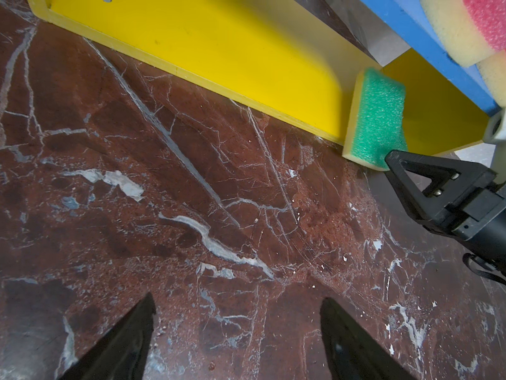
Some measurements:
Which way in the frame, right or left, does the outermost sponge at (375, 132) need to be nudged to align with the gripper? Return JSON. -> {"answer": "left"}
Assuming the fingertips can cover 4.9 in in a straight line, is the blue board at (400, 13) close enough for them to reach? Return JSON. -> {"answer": false}
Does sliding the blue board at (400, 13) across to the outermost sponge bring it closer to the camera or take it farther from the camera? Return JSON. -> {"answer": "farther"}
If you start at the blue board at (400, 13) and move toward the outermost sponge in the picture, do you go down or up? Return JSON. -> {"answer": "down"}
